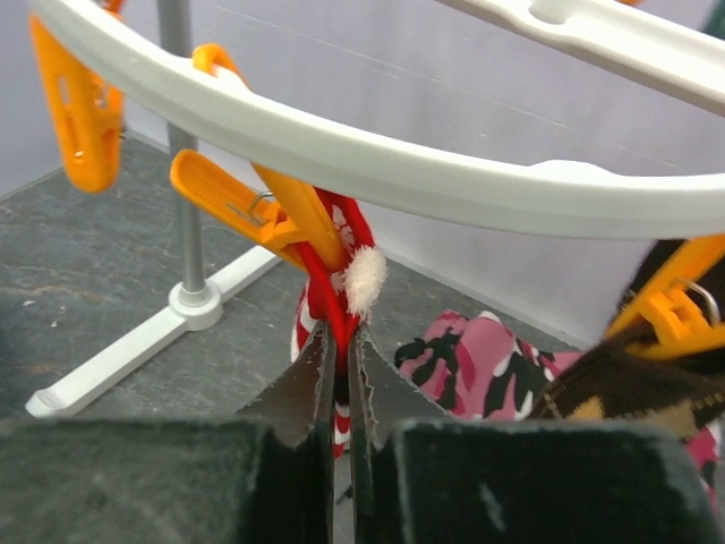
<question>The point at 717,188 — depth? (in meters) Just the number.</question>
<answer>0.102</answer>
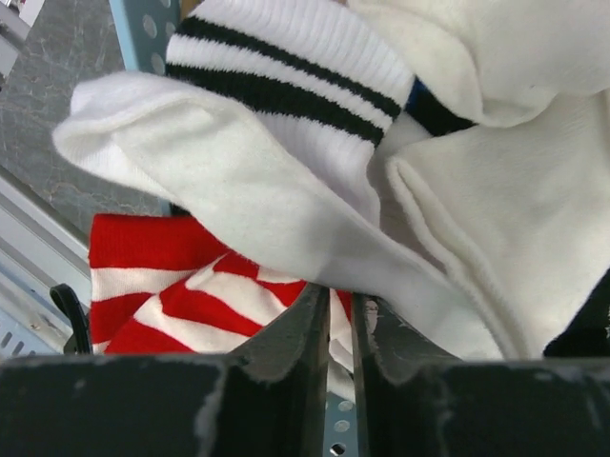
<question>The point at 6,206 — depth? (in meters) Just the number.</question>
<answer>0.305</answer>
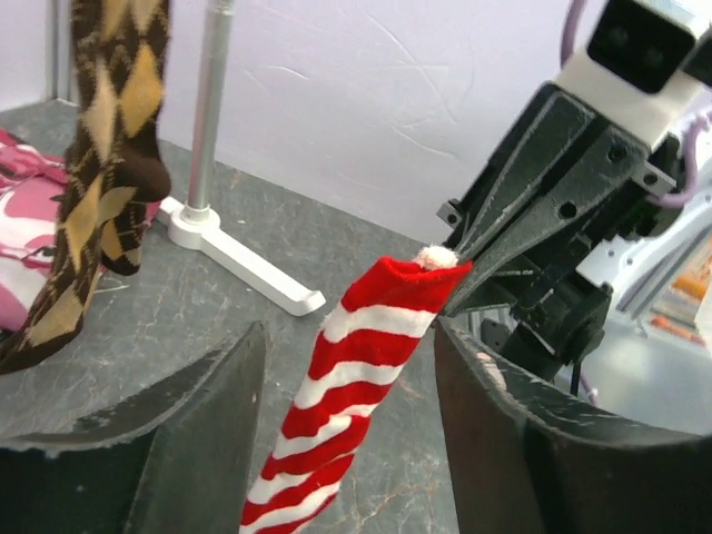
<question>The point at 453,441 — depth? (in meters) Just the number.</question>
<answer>0.125</answer>
